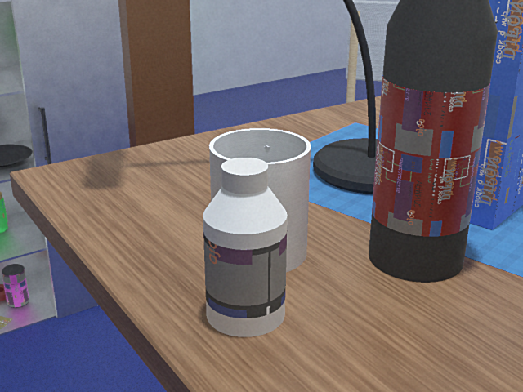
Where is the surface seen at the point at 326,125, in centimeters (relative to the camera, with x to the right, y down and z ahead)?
(8.1, -8.9, 86.4)

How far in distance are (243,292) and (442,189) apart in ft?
0.538

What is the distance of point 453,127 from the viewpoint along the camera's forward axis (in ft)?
1.565

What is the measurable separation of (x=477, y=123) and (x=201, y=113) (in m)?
3.443

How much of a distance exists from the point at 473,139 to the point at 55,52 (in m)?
1.499

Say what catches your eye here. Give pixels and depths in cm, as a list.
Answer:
- bottle (245,252): 43.8 cm

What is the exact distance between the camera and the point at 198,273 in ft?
1.774

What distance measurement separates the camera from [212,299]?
466 mm

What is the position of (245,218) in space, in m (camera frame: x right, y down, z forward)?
(-0.010, 0.014, 0.434)

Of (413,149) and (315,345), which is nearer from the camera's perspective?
(315,345)

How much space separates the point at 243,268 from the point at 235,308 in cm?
3.1

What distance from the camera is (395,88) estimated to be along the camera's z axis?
0.484 meters

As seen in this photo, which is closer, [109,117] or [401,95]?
[401,95]

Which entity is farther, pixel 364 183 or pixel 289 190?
pixel 364 183

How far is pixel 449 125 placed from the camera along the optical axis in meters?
0.476

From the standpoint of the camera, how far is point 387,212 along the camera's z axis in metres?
0.521

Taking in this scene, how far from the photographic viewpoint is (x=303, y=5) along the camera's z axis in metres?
4.435

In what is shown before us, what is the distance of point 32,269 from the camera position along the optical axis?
7.502 ft
